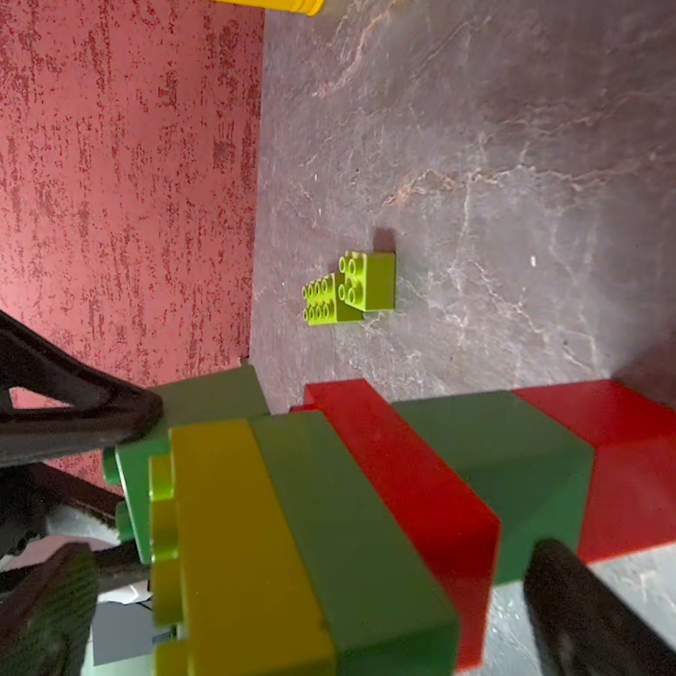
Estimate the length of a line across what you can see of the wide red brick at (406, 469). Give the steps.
Physical span ≈ 6.0 cm
Opposite edges: (356, 381), (486, 609)
Span in the image = √((486 - 356)² + (609 - 381)²) = 262 px
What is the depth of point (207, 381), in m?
0.151
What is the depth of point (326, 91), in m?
0.400
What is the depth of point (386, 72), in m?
0.300
